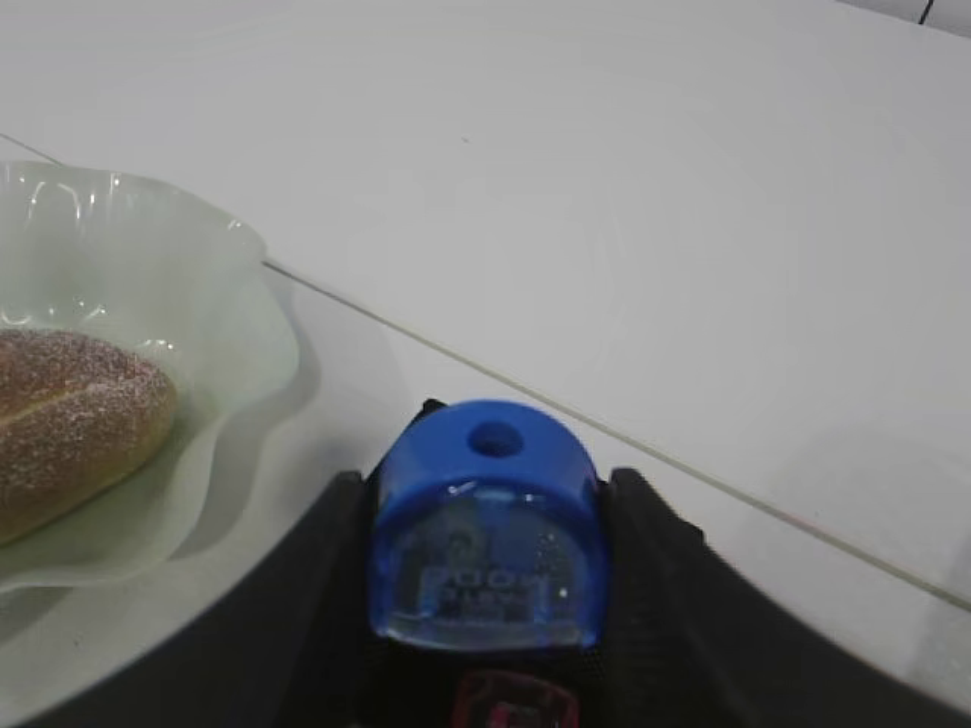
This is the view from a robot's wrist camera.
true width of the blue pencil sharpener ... 0.03 meters
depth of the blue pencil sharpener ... 0.10 meters
